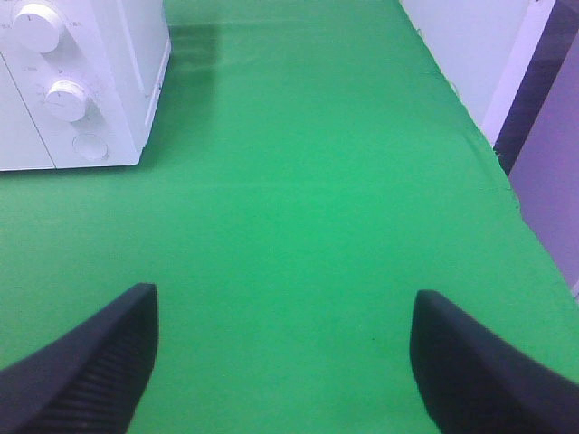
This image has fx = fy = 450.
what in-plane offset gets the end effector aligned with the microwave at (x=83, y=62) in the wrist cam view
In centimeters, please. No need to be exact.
For the TCP to aim directly at the microwave at (x=83, y=62), the required in-plane correction is 19 cm left and 4 cm up.
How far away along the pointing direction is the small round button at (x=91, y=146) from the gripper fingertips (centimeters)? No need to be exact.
The fingertips would draw level with the small round button at (x=91, y=146) after a forward move of 39 cm.
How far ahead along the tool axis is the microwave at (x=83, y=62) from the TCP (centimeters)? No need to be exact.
Moving straight along its axis, the tool tip reaches the level of the microwave at (x=83, y=62) after 35 cm.
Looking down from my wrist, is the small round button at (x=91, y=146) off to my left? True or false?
true
